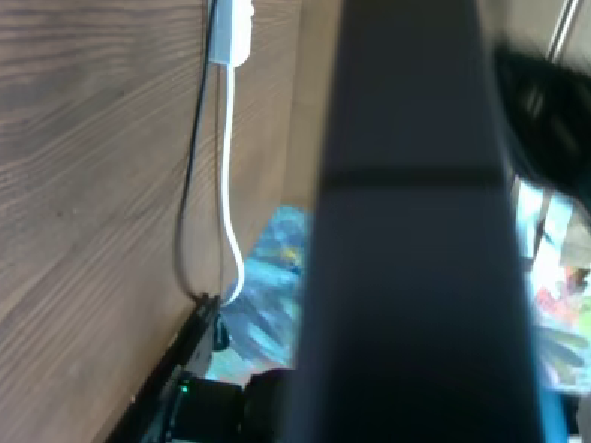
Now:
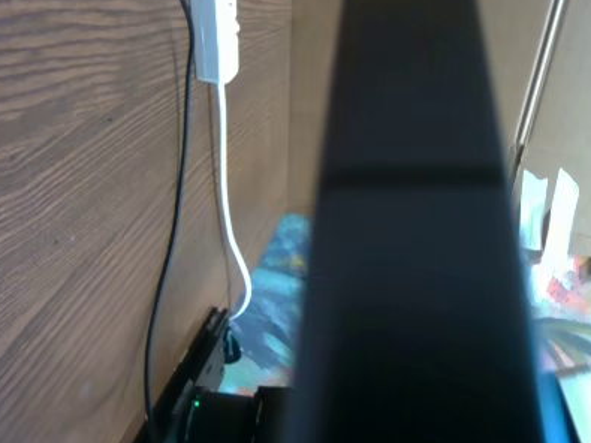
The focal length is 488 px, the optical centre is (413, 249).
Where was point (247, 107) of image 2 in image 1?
[253, 93]
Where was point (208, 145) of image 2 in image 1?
[213, 128]
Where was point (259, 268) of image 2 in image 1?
[250, 258]
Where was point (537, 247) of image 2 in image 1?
[530, 255]
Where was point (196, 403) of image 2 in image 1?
[184, 388]
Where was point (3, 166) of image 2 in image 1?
[14, 131]
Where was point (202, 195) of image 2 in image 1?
[204, 178]
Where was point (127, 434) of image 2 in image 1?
[113, 416]
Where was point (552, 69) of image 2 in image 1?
hidden
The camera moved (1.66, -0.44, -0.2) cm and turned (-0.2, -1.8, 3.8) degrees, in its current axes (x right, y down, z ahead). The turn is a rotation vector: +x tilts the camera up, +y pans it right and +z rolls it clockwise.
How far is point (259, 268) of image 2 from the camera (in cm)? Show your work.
Match in image 1: (250, 258)
Lens distortion: small
Without the rotation = (250, 258) rotated by (0.2, 1.8, -3.8) degrees = (268, 266)
Parallax in x = 268 - 259 = 9 px, too small to triangulate
Estimated depth ≈ 105.2 cm
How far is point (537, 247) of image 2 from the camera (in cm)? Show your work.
Match in image 1: (530, 255)
Lens distortion: small
Without the rotation = (530, 255) rotated by (0.2, 1.8, -3.8) degrees = (546, 245)
Parallax in x = 546 - 537 = 9 px, too small to triangulate
Estimated depth ≈ 107.1 cm
